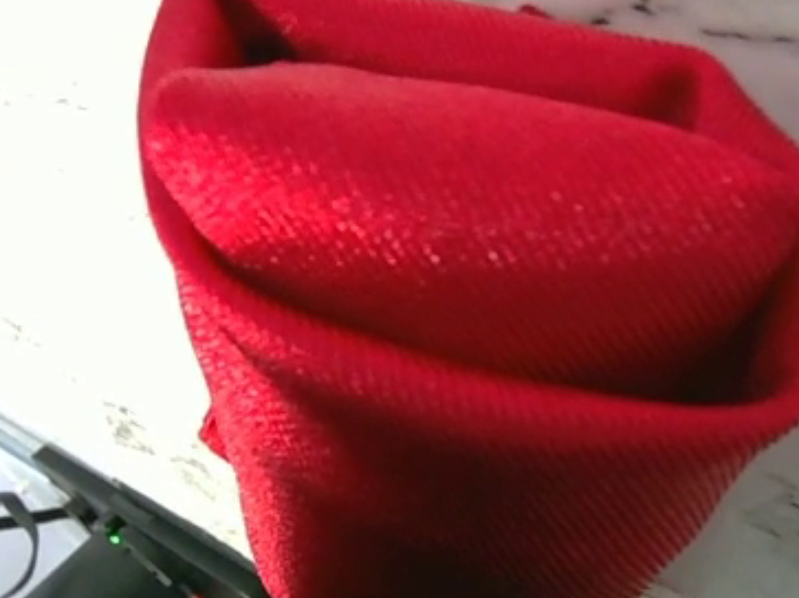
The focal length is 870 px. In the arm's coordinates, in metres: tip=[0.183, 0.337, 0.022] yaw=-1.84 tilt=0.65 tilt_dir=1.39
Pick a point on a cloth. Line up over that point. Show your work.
Cloth: pixel (500, 260)
Spot straight below the gripper: (509, 503)
Gap right in the picture ≈ 0.024 m
Gap up in the picture ≈ 0.093 m
Picture right, in the arm's axes = (cos(yaw), sin(yaw)) = (cos(-1.84), sin(-1.84)) = (-0.266, -0.964)
Picture up, in the arm's axes = (-sin(yaw), cos(yaw)) = (0.964, -0.266)
Move = gap right · picture right + gap up · picture up = 0.024 · (-0.266, -0.964) + 0.093 · (0.964, -0.266) = (0.083, -0.048) m
New position = tip + move = (0.183, 0.337) + (0.083, -0.048) = (0.266, 0.289) m
Length of the move = √(0.083² + (-0.048)²) = 0.096 m
Lined up to begin with (within 0.02 m)? 0.096 ≥ 0.02, so no
